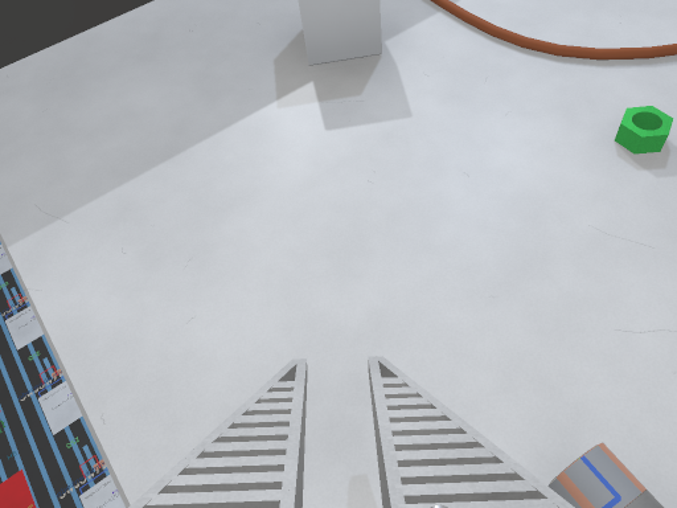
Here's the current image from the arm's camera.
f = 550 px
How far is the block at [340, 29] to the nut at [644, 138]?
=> Somewhere around 6.2 inches.
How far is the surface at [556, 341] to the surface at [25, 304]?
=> Somewhere around 49.9 inches.
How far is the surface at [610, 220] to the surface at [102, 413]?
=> Somewhere around 8.2 inches.
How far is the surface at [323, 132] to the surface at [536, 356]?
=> Somewhere around 5.8 inches.
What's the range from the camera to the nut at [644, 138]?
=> That's 9.3 inches.
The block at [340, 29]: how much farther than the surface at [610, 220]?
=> Close to 2.7 inches.
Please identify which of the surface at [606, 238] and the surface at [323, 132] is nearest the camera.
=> Should be the surface at [606, 238].
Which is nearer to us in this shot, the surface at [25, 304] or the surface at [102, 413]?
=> Closer: the surface at [102, 413]
